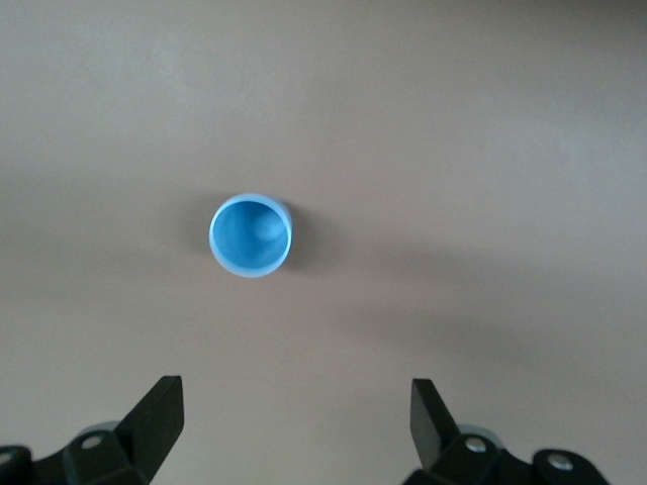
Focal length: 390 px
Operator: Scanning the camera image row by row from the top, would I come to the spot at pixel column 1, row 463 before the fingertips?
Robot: No
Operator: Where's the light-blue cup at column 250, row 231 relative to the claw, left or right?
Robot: Left
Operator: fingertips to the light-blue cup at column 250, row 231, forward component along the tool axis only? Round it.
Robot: 32 centimeters
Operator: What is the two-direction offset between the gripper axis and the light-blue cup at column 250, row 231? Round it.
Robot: Left by 8 centimeters / up by 4 centimeters
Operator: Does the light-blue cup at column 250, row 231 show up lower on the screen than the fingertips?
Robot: No
